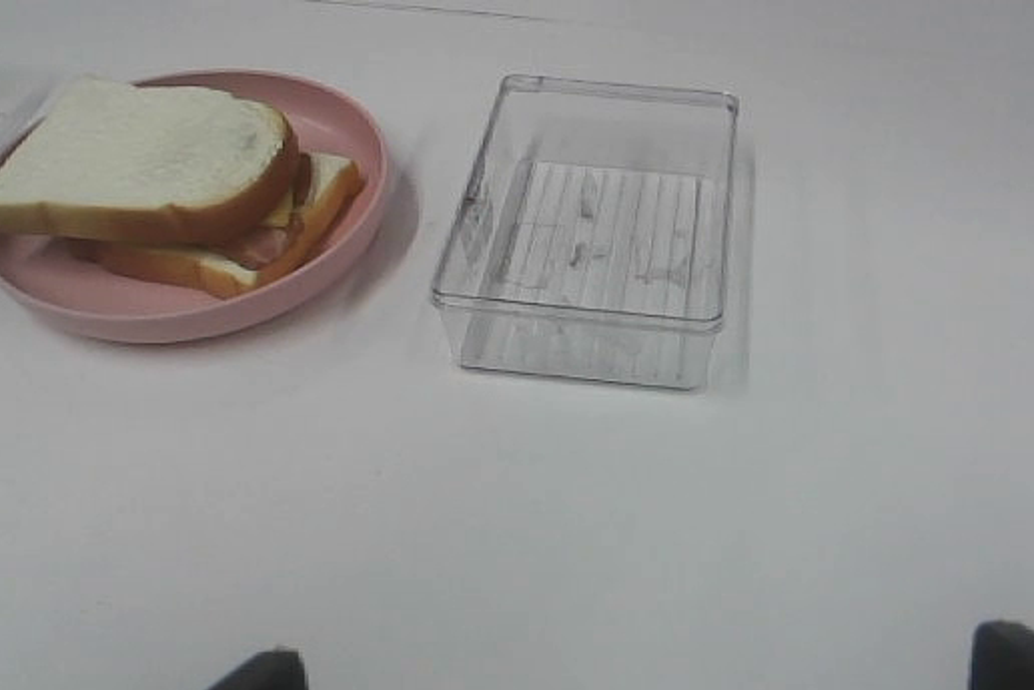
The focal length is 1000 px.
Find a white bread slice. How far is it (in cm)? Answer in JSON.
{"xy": [141, 165], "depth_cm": 48.7}
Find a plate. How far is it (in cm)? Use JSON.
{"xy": [85, 299], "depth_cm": 49.9}
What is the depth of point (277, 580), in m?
0.41
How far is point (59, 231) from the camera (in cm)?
48.3
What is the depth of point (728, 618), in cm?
40.3
